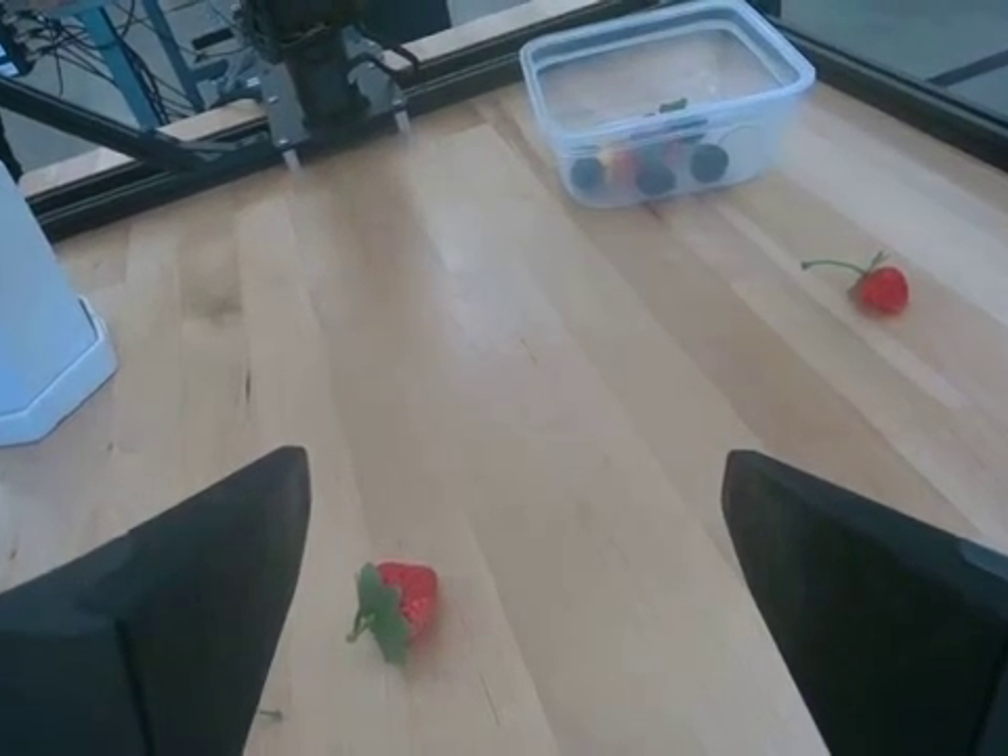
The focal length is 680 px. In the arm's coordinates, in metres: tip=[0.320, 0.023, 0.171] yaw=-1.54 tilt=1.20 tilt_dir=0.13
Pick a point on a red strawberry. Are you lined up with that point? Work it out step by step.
Red strawberry: pixel (878, 290)
Spot straight below the gripper: below the picture
Offset right in the picture: about 0.173 m
Offset up in the picture: about 0.223 m
Picture right, in the arm's axes = (cos(yaw), sin(yaw)) = (cos(-1.54), sin(-1.54)) = (0.031, -1.000)
Picture up, in the arm's axes = (-sin(yaw), cos(yaw)) = (1.000, 0.031)
Move = offset right * picture right + offset up * picture up = 0.173 * (0.031, -1.000) + 0.223 * (1.000, 0.031) = (0.228, -0.166) m
New position = tip + move = (0.320, 0.023) + (0.228, -0.166) = (0.548, -0.143) m
Length of the move = sqrt(0.228^2 + (-0.166)^2) = 0.282 m
Lined up (within 0.02 m)? 0.282 >= 0.02, so no
